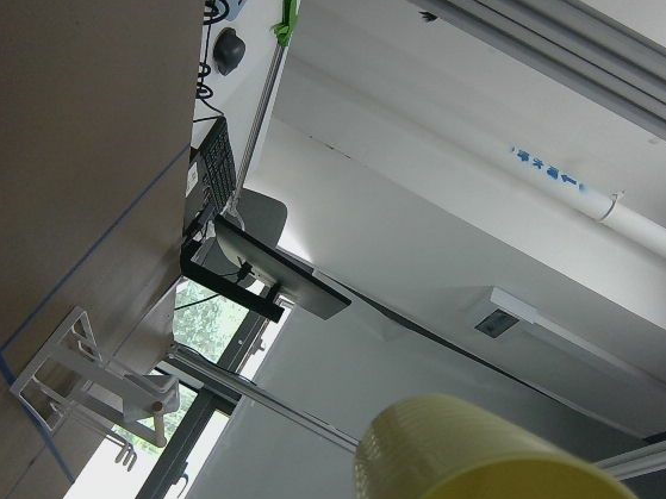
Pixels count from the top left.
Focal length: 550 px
Q1. Is the surface at (456, 459) less than 40 centimetres away from where the picture was taken?
A1. yep

Q2. Is the surface at (428, 272) less than 100 centimetres away from where the picture was taken?
A2. nope

Q3. Is the surface at (138, 158) less than 50 centimetres away from where the picture was taken?
A3. nope

Q4. Is the surface at (147, 299) less than 60 centimetres away from where the picture was taken?
A4. nope

